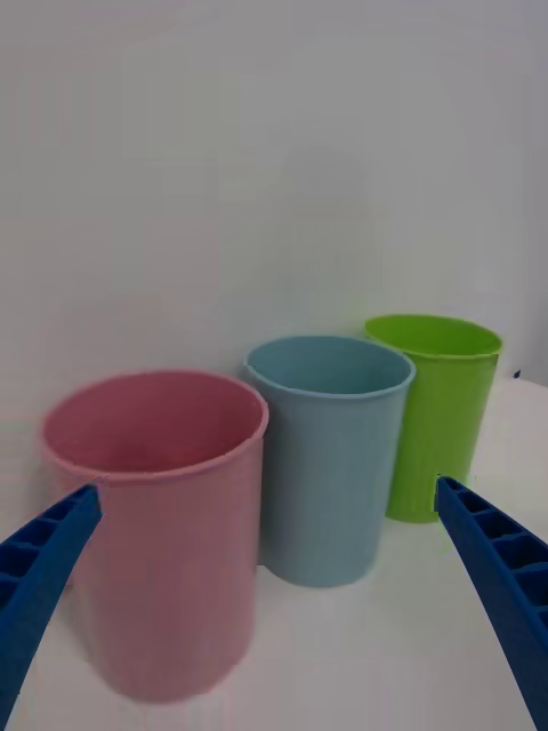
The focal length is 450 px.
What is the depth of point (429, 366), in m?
0.468
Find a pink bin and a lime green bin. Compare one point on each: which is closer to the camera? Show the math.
Pink bin: pixel (168, 585), depth: about 30.6 cm
Lime green bin: pixel (456, 371), depth: about 46.9 cm
Comparison: 30.6 < 46.9
Closer: pink bin
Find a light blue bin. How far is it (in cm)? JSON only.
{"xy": [333, 430], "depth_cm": 38.3}
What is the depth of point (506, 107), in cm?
62.9
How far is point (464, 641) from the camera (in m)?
0.406
